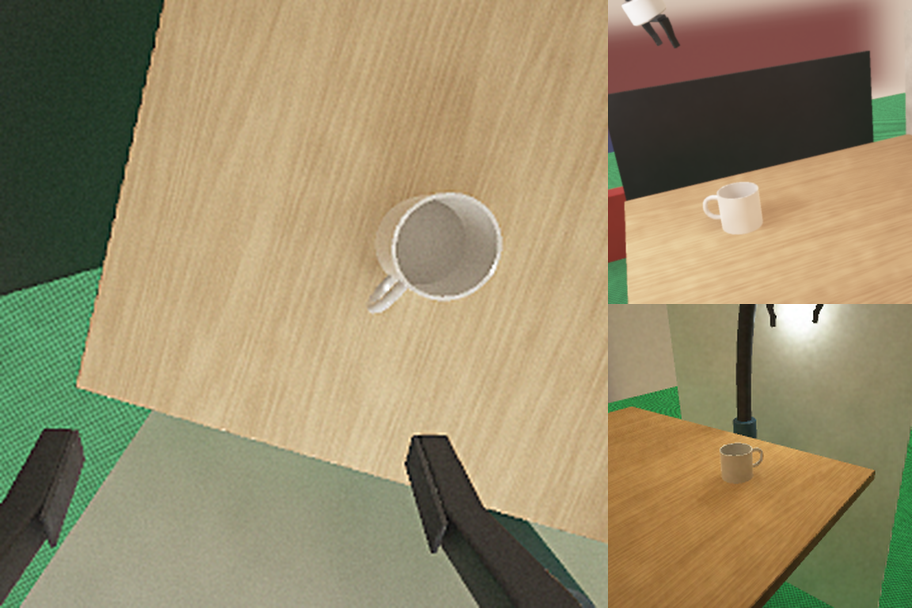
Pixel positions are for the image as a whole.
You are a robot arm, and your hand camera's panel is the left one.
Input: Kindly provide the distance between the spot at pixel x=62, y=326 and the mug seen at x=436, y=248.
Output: ~1.261 m
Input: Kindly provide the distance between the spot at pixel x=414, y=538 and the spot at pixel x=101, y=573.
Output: ~0.596 m
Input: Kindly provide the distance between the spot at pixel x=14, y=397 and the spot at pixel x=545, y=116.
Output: ~1.534 m
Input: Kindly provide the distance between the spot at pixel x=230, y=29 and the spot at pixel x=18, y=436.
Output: ~1.462 m
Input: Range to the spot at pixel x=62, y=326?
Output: ~1.443 m
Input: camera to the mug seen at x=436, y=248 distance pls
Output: ~0.504 m
